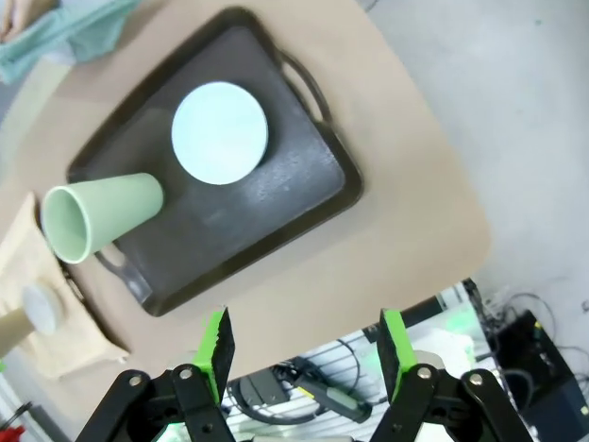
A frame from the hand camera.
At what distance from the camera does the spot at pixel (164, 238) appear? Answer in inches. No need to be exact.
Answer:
19 in or so.
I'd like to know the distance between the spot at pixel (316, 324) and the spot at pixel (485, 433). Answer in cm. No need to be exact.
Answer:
It comes to 41 cm.
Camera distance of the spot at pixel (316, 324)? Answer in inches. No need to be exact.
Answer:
18 in or so.
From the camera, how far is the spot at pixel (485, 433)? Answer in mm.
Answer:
Its depth is about 72 mm.
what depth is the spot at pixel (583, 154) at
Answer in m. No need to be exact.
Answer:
The spot at pixel (583, 154) sits about 1.06 m away.
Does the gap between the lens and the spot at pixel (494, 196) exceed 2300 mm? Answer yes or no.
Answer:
No
